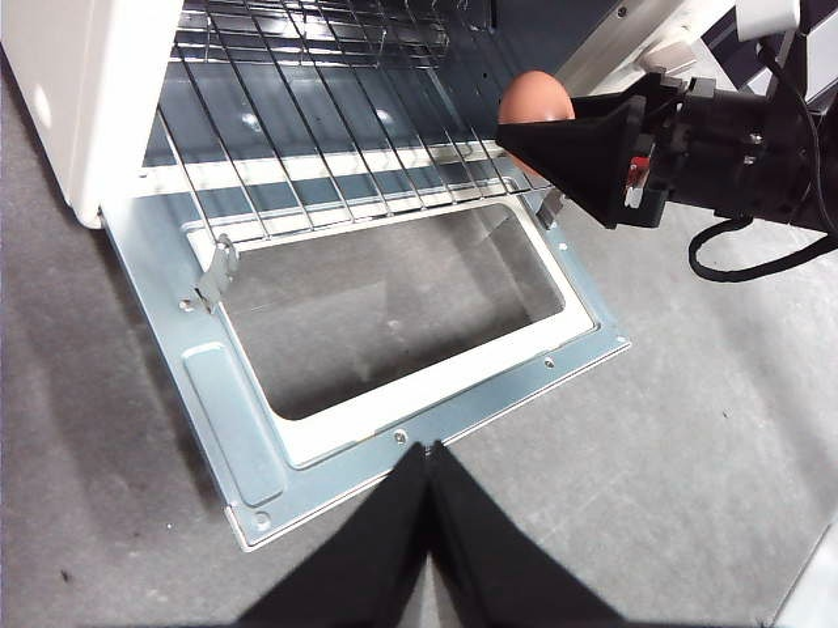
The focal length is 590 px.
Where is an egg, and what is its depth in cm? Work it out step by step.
Pixel: (537, 97)
Opposite edges: (502, 98), (567, 95)
Span in the image = sqrt((567 - 502)^2 + (98 - 95)^2) = 65 px
Real span: about 3.7 cm
Distance from the camera = focal length * real span / span in the image = 590 * 3.7 / 65 = 33.6 cm
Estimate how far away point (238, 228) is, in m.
0.293
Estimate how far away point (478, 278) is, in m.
0.430
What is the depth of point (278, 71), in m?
0.371
